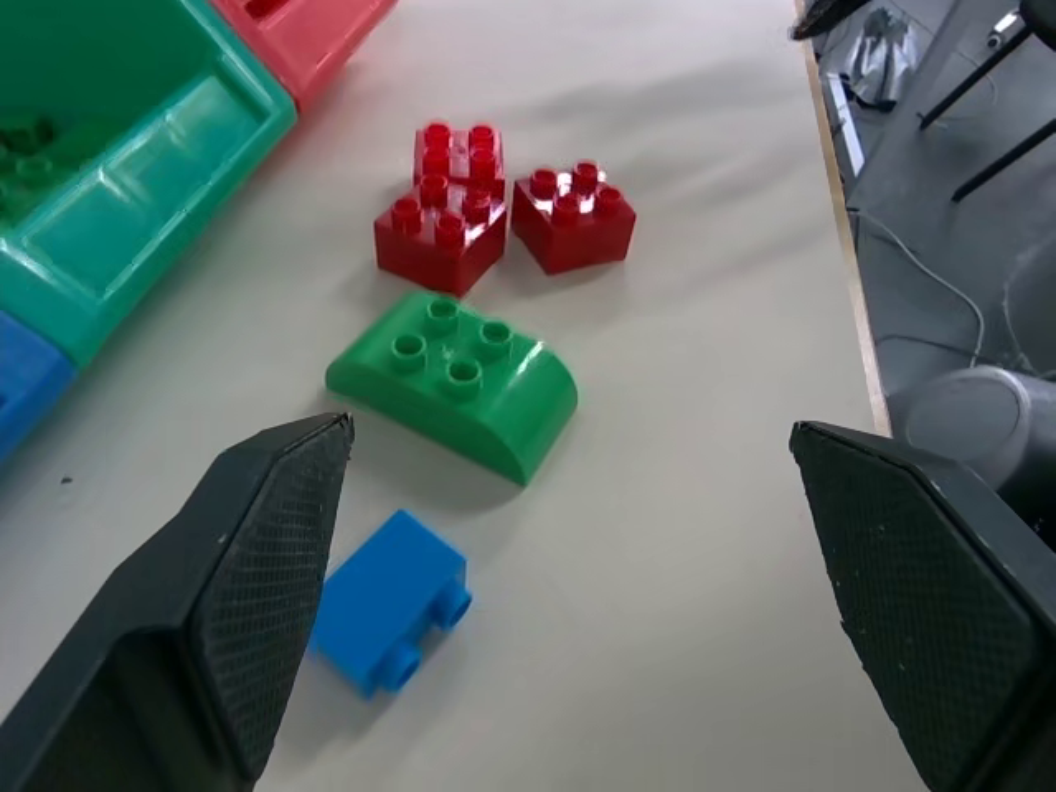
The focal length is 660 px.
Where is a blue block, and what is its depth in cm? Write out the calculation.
Pixel: (388, 622)
Edges: (335, 665), (444, 541)
Size in pixels = sqrt((444 - 335)^2 + (665 - 541)^2) = 165 px
Physical size: about 3.1 cm
Distance = focal length * physical size / size in pixels = 660 * 3.1 / 165 = 12.4 cm
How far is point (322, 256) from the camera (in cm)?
21.7
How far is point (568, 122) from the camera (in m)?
0.281
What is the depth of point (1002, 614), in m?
0.060
